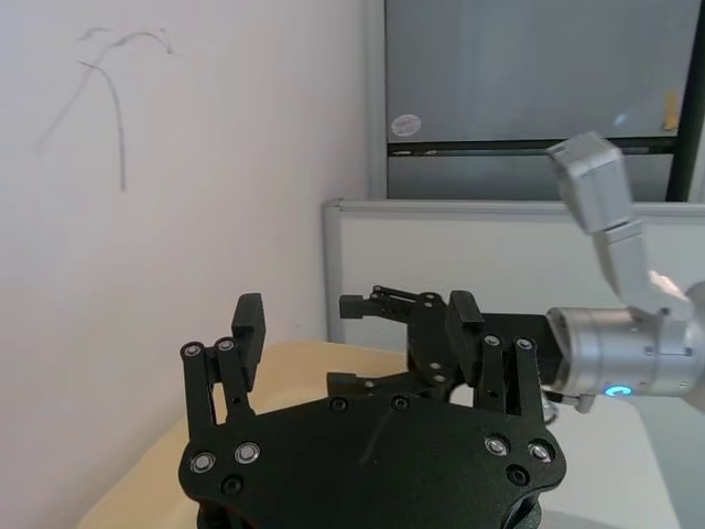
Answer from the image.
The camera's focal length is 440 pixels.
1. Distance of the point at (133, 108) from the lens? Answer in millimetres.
The point at (133, 108) sits about 410 mm away.
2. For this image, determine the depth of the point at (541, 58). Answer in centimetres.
82.9 cm from the camera.
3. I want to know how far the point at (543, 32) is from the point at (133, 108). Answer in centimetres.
They're about 76.0 cm apart.
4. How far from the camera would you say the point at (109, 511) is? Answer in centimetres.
It's roughly 34.0 cm from the lens.
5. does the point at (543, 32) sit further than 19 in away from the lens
yep
